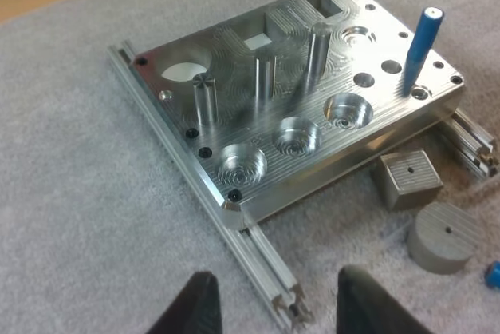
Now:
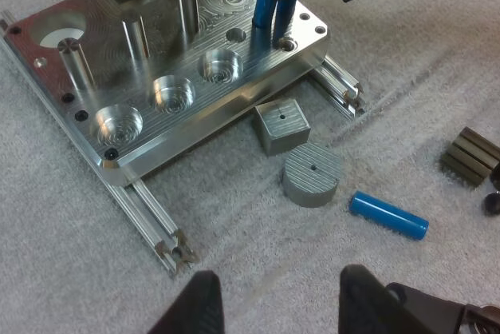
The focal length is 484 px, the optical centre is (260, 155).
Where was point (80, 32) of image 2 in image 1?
[202, 67]
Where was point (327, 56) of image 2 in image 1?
[458, 108]
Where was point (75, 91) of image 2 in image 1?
[199, 127]
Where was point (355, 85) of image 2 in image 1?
[490, 141]
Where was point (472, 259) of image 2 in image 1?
out of view
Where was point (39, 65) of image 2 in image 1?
[164, 97]
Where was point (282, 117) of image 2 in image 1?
[410, 170]
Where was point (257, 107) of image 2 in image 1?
[383, 157]
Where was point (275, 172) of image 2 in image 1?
[398, 230]
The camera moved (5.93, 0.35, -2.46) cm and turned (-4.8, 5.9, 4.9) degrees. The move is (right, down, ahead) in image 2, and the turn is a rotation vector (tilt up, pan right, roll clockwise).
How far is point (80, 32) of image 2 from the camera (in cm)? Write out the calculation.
Match in image 1: (202, 67)
Lens distortion: small
Corrected for the turn = (202, 67) rotated by (4.8, -5.9, -4.9) degrees = (140, 30)
Shift in x = 140 − 80 = 60 px
Pixels from centre = 140 − 260 = -120 px
Depth = (focal length × move right − pixels from centre × move ahead) / shift = (484 × 5.93 − (-120) × (-2.46)) / 60 = (2870.12 − 295.2) / 60 = 2574.92 / 60 = 42.9 cm
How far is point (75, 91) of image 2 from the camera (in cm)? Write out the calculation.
Match in image 1: (199, 127)
Lens distortion: small
Corrected for the turn = (199, 127) rotated by (4.8, -5.9, -4.9) degrees = (143, 93)
Shift in x = 143 − 75 = 68 px
Pixels from centre = 143 − 260 = -117 px
Depth = (focal length × move right − pixels from centre × move ahead) / shift = (484 × 5.93 − (-117) × (-2.46)) / 68 = (2870.12 − 287.82) / 68 = 2582.3 / 68 = 38.0 cm
